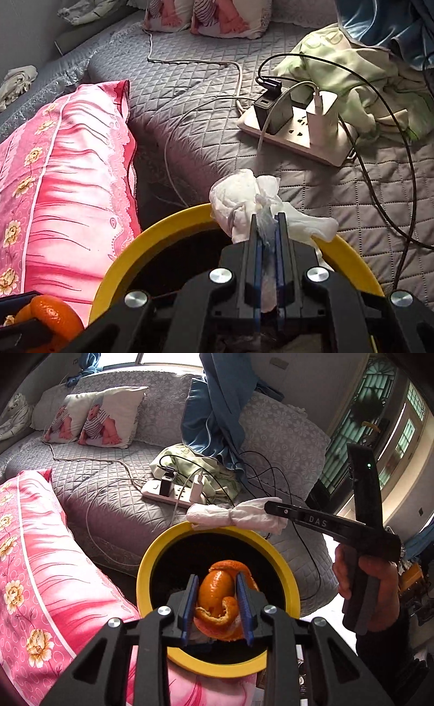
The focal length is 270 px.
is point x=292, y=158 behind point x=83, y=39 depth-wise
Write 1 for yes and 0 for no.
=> 0
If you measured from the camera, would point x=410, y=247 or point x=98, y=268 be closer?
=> Point x=410, y=247.
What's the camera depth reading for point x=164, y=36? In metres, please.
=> 1.069 meters.
